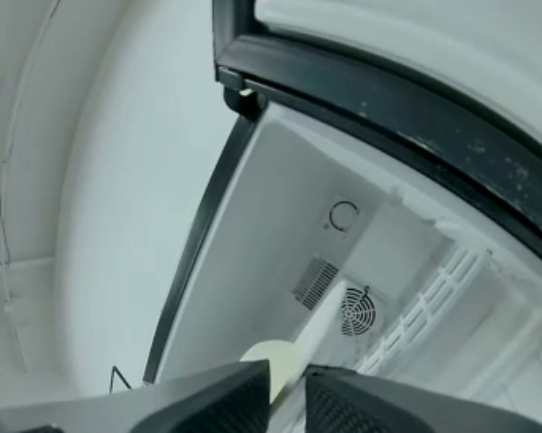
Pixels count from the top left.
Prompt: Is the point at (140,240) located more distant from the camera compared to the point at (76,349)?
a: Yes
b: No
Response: b

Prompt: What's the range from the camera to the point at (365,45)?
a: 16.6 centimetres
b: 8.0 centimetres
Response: b

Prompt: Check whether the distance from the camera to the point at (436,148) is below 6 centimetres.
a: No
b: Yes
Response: a

